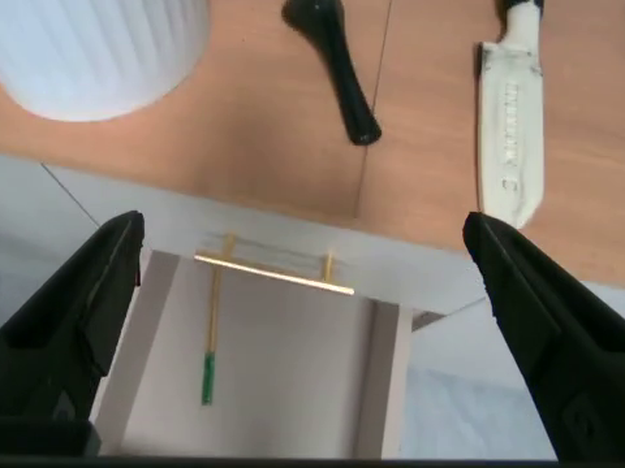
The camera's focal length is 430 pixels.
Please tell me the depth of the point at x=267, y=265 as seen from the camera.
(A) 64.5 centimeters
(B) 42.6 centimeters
(B)
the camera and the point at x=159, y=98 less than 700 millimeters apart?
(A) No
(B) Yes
(B)
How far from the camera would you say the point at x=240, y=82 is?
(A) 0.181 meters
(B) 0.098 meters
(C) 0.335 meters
(C)
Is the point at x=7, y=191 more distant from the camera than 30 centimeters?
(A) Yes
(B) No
(A)
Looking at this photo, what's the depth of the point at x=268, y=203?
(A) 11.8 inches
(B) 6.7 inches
(A)
